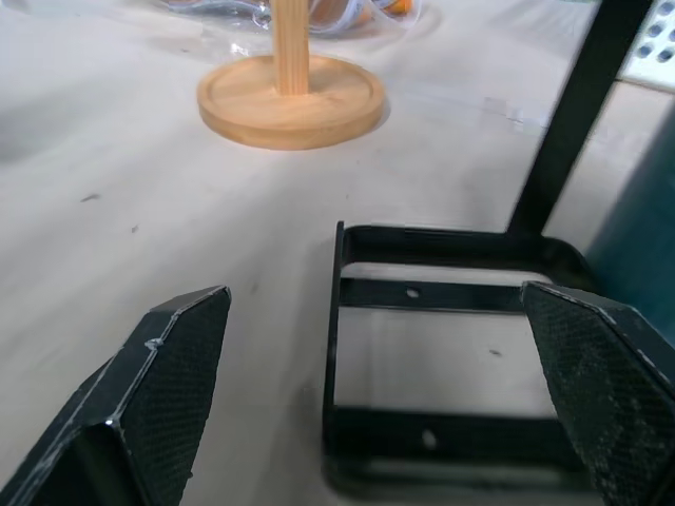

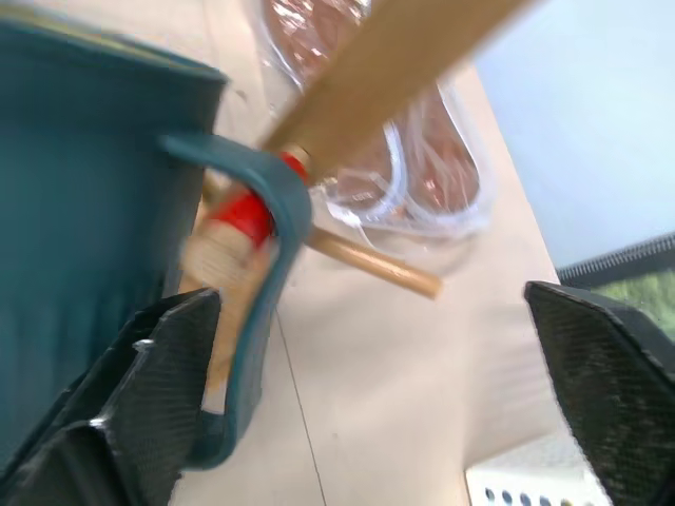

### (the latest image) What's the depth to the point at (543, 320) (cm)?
9.2

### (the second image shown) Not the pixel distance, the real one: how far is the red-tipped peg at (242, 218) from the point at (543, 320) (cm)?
7.1

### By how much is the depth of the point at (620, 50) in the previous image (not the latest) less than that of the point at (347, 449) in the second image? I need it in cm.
15.3

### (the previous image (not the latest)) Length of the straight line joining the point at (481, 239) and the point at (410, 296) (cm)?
4.3

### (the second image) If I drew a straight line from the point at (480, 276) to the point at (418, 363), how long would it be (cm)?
12.4

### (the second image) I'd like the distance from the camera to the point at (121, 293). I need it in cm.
10.2

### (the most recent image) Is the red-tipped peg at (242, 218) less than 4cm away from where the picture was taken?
No

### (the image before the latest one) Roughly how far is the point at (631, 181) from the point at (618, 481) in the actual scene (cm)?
12.3

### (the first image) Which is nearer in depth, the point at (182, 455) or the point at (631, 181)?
point at (182, 455)

